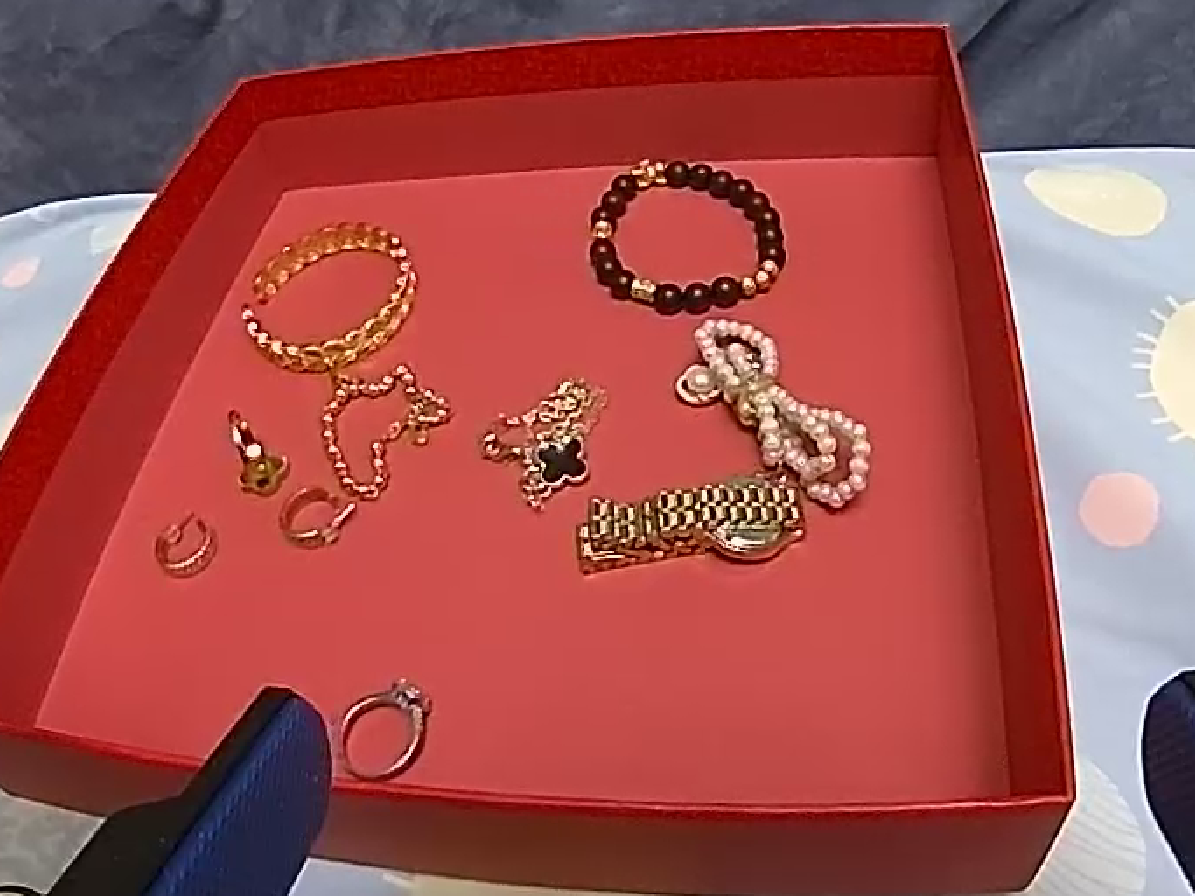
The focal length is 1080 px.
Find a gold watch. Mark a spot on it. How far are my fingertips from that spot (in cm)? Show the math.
Where the fingertips would meet: pixel (736, 677), depth ≈ 12.9 cm
Gold watch: pixel (691, 531), depth ≈ 24.4 cm
Ahead = object depth - fingertip depth = 24.4 - 12.9 = 11.5 cm
Right of the fingertips ≈ -0.9 cm
Down from the fingertips ≈ -0.2 cm
Distance = √(ahead² + right² + down²) = √(11.5² + (-0.9)² + (-0.2)²) = 11.5 cm
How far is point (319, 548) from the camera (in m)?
0.26
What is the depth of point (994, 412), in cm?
23.4
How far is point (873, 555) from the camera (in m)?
0.24
